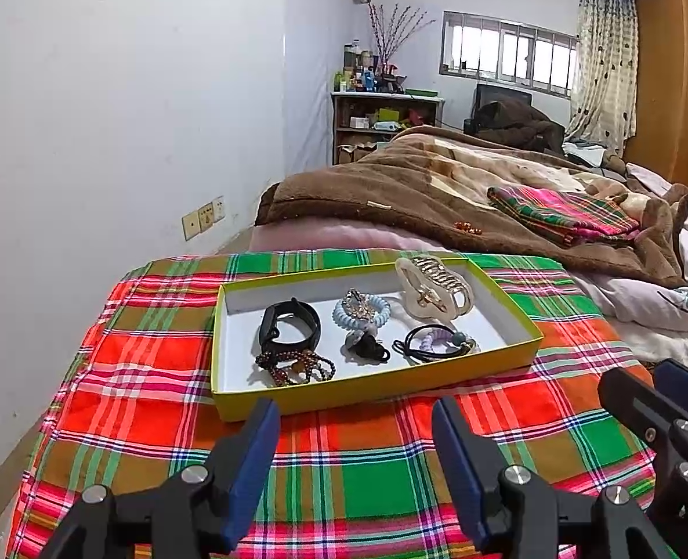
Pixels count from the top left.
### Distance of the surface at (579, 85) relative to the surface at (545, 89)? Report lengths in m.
0.287 meters.

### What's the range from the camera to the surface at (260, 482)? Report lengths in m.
0.085 meters.

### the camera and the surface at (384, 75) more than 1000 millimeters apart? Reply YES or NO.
YES.

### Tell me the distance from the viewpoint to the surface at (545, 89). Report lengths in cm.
211.4 centimeters.

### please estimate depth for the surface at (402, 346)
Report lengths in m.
0.311 meters.

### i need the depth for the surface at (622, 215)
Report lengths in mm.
776 millimeters.

